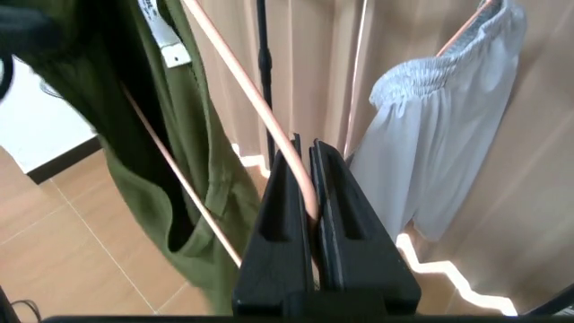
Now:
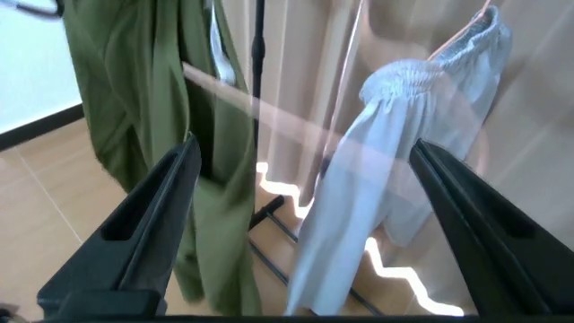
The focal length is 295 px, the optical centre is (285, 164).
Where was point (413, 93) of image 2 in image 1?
[426, 92]
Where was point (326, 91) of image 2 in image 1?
[339, 93]
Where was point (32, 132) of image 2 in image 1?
[64, 163]
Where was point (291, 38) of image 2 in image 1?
[298, 45]
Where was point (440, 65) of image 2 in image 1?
[451, 59]
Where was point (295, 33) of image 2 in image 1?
[302, 40]
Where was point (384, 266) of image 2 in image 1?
[420, 261]
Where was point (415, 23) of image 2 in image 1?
[422, 16]
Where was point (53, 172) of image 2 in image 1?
[86, 199]
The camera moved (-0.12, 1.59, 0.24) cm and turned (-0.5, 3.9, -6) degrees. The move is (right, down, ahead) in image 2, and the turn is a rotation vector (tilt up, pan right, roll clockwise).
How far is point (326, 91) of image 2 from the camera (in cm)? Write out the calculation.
In image 1: (339, 93)
Lens distortion: small
Without the rotation = (339, 93) rotated by (0.5, -3.9, 6) degrees = (326, 96)
Shift in y = 96 − 91 = 5 px, too small to triangulate
Depth by eye ≈ 91.7 cm
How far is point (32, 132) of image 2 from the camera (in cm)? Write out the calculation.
In image 1: (64, 163)
Lens distortion: small
Without the rotation = (64, 163) rotated by (0.5, -3.9, 6) degrees = (32, 135)
Shift in y = 135 − 132 = 3 px, too small to triangulate
Depth by eye ≈ 166.1 cm
